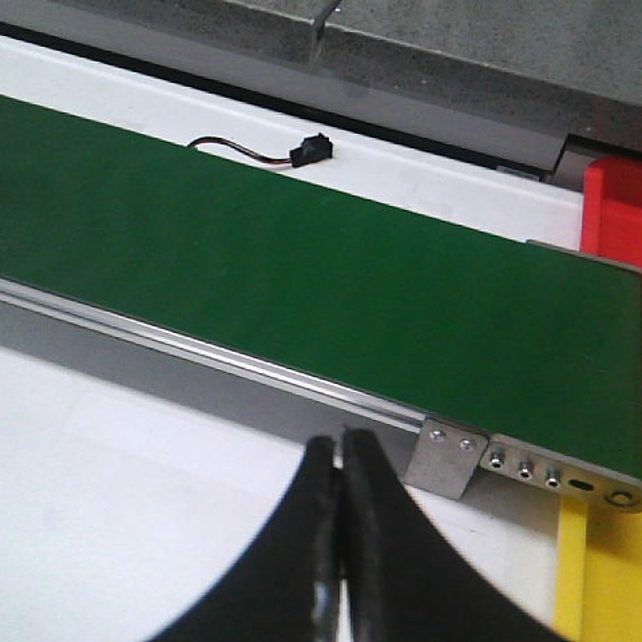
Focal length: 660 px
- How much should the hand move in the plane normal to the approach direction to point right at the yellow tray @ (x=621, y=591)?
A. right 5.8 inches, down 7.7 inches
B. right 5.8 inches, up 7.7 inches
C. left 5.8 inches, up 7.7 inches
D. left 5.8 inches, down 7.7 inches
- A.
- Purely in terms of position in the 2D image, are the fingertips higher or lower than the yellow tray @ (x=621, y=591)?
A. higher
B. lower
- A.
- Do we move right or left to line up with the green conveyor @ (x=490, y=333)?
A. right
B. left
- A.
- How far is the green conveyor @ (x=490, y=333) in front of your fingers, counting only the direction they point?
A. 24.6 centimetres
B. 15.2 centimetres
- A.
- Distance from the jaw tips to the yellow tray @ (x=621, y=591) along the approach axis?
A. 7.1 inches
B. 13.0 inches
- A.
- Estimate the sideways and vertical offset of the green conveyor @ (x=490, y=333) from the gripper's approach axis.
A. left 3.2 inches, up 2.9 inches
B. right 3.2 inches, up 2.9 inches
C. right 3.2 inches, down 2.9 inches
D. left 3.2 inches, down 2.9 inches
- C.
